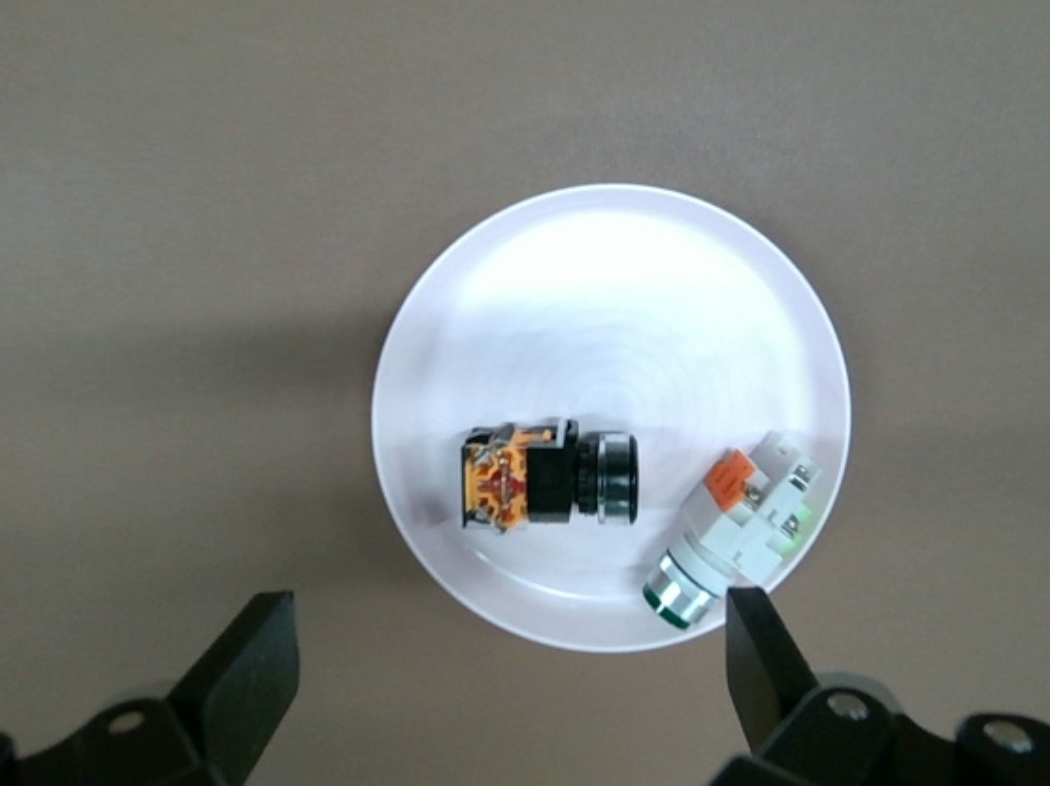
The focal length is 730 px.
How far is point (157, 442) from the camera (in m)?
0.300
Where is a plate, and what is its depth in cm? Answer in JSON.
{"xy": [609, 313], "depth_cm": 29.3}
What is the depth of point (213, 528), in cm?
30.4
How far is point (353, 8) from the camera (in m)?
0.279
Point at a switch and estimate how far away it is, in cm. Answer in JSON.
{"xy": [738, 528], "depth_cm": 26.7}
